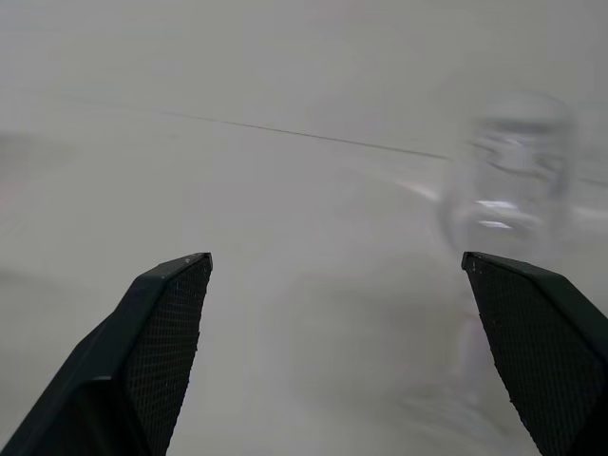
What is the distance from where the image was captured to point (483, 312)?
9.4 centimetres

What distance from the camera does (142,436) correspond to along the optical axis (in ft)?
0.203

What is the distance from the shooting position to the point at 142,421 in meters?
0.061

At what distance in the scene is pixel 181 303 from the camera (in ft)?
0.261

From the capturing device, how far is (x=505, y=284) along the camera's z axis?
8.3cm

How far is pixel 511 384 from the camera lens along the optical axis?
8.0 cm

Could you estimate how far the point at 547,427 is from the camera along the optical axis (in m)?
0.068

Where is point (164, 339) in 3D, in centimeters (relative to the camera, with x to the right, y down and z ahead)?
(-2.5, 2.1, 7.0)

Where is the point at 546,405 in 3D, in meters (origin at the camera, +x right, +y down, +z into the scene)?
(0.046, 0.033, 0.068)

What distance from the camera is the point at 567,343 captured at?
0.209ft

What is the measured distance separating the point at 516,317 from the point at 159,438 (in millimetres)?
74

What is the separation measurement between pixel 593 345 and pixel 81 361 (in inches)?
3.21

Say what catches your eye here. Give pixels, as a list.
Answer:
- wine glass (513,181)

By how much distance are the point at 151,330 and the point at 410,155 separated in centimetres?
26.1

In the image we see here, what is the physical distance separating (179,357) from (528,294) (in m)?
0.072
